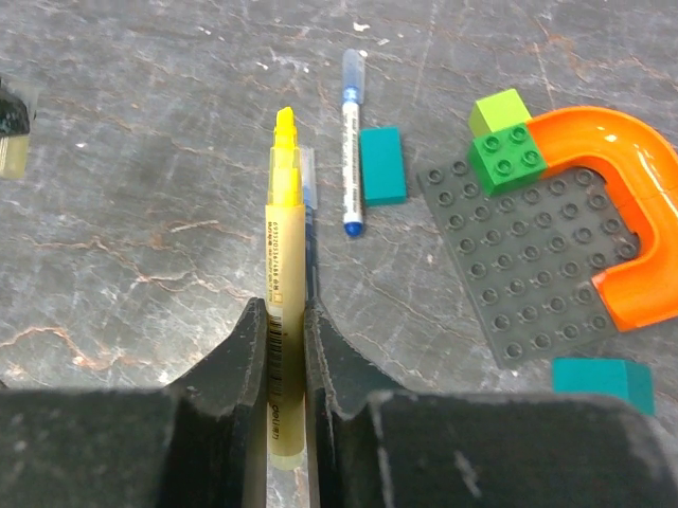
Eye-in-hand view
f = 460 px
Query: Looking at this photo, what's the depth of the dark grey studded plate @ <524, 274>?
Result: ~0.271m
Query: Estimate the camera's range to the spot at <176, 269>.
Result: ~0.294m
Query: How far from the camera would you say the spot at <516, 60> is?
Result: ~0.322m
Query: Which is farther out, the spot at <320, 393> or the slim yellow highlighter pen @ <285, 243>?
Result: the slim yellow highlighter pen @ <285, 243>
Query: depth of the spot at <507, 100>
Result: ~0.285m
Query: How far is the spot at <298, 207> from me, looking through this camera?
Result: ~0.123m
